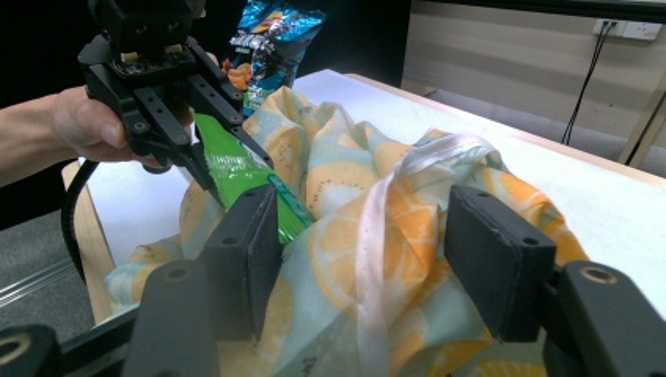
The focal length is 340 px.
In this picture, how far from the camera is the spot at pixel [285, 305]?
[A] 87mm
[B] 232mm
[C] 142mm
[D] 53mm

A

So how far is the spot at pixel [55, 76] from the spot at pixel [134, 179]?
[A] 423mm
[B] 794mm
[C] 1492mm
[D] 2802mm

B

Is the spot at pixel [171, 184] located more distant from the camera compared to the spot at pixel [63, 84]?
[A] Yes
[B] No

B

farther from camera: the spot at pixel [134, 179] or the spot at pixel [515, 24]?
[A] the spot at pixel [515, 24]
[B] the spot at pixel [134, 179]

A

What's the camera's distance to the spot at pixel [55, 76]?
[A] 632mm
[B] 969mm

B

